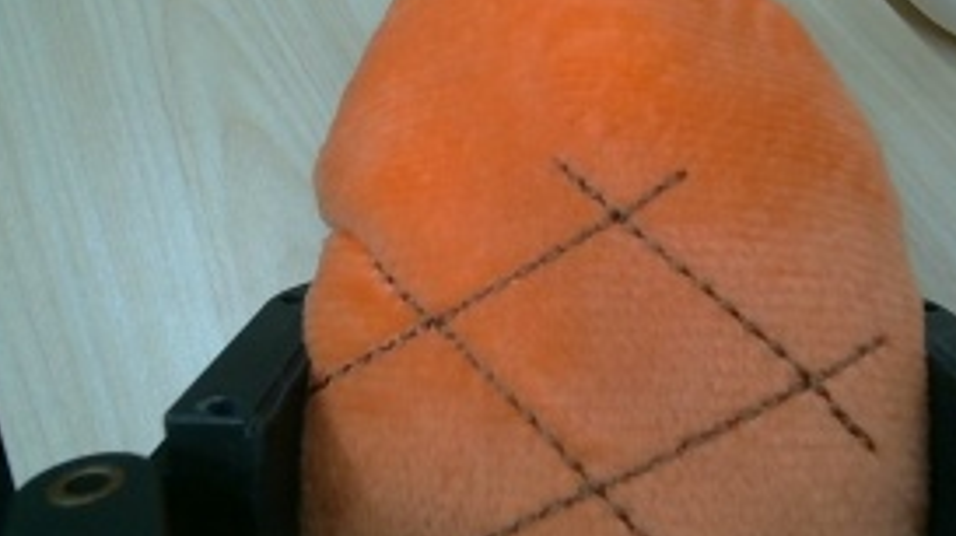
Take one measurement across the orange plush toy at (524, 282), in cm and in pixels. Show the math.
Physical span ≈ 6.0 cm
Endpoints: (316, 282), (912, 282)
Span in the image = 912 − 316 = 596 px
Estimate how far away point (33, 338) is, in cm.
16.3
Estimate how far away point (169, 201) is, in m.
0.17
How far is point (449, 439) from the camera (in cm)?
6.9
